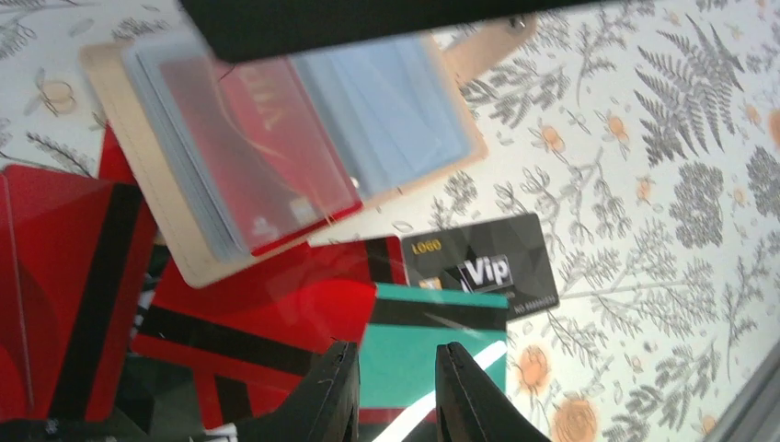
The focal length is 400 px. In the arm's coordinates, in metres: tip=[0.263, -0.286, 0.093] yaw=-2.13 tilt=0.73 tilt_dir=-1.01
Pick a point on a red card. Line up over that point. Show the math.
Red card: pixel (82, 216)
Going straight down, the gripper lands at: (329, 338)
Offset right in the image ≈ -0.096 m
Offset up in the image ≈ 0.047 m
Image right, in the arm's axes = (cos(yaw), sin(yaw)) = (cos(-2.13), sin(-2.13)) = (-0.531, -0.848)
Image up, in the arm's axes = (-sin(yaw), cos(yaw)) = (0.848, -0.531)
Move = offset right · image right + offset up · image up = -0.096 · (-0.531, -0.848) + 0.047 · (0.848, -0.531) = (0.091, 0.056) m
New position = tip + move = (0.263, -0.286) + (0.091, 0.056) = (0.354, -0.230) m
Length of the move = √(0.091² + 0.056²) = 0.107 m
Lined up before moving (within 0.02 m)? 0.107 ≥ 0.02, so no
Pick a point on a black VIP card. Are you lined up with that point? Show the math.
Black VIP card: pixel (486, 257)
Going straight down, the gripper lands at: (329, 338)
Offset right in the image ≈ 0.082 m
Offset up in the image ≈ 0.038 m
Image right, in the arm's axes = (cos(yaw), sin(yaw)) = (cos(-2.13), sin(-2.13)) = (-0.531, -0.848)
Image up, in the arm's axes = (-sin(yaw), cos(yaw)) = (0.848, -0.531)
Move = offset right · image right + offset up · image up = 0.082 · (-0.531, -0.848) + 0.038 · (0.848, -0.531) = (-0.011, -0.090) m
New position = tip + move = (0.263, -0.286) + (-0.011, -0.090) = (0.252, -0.376) m
Length of the move = √((-0.011)² + (-0.090)²) = 0.091 m
Lined up (within 0.02 m)? 0.091 ≥ 0.02, so no
